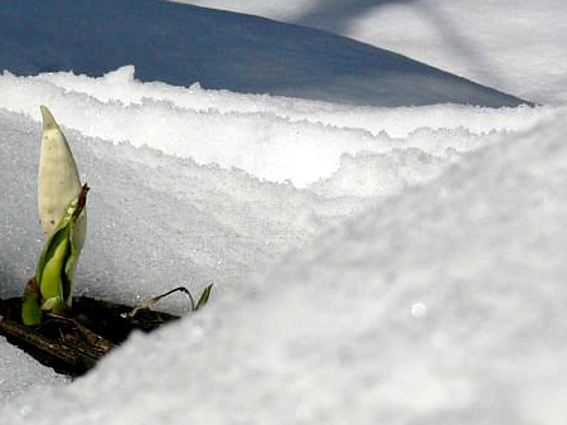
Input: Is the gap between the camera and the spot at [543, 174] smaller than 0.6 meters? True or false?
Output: false
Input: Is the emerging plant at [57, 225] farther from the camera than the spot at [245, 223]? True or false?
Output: false
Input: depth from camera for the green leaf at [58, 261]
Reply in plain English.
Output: That's 1.44 meters.
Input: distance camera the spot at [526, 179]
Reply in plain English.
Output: Close to 0.94 meters.
